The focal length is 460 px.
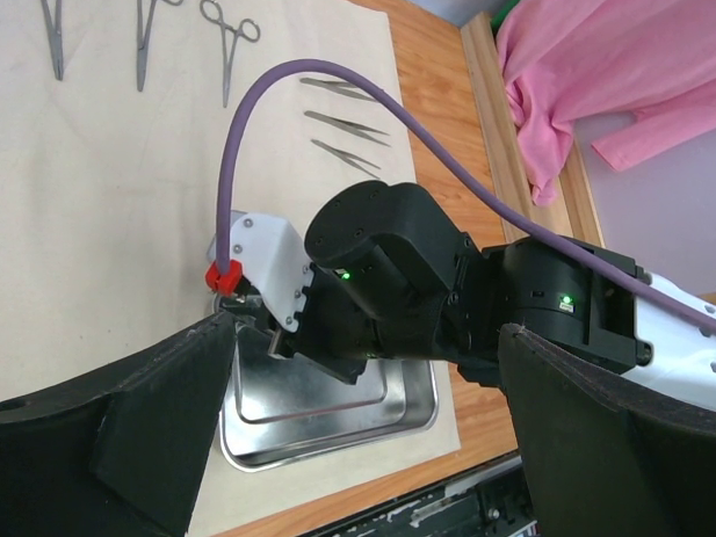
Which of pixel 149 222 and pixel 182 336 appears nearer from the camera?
pixel 182 336

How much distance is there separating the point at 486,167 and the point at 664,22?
1.052 feet

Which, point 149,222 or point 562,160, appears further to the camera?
point 562,160

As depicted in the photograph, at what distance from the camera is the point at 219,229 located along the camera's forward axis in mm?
264

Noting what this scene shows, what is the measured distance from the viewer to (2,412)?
0.225 feet

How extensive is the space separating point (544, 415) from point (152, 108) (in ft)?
1.417

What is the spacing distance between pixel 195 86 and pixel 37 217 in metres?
0.197

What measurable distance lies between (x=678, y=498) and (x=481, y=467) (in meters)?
0.557

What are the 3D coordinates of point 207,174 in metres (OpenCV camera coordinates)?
(-0.144, -0.090, 0.436)

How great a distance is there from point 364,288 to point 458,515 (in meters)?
0.414

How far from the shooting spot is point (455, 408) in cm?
55.9

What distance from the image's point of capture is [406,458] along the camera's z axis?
1.613 feet

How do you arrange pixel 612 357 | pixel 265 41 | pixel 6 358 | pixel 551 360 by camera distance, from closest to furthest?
pixel 551 360
pixel 612 357
pixel 6 358
pixel 265 41

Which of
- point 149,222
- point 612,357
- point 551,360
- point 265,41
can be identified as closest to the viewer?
point 551,360

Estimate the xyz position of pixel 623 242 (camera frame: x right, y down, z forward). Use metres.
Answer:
(0.480, -0.046, 0.803)

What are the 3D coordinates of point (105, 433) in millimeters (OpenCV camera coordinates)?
(-44, 29, 78)

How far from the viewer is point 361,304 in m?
0.253

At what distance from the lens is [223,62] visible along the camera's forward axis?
48.0cm

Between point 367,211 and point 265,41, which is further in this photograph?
point 265,41

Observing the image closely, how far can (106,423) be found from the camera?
7.9 centimetres

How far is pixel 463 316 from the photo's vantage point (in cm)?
23.9

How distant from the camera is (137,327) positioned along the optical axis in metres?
0.366

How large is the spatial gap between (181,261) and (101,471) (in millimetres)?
345
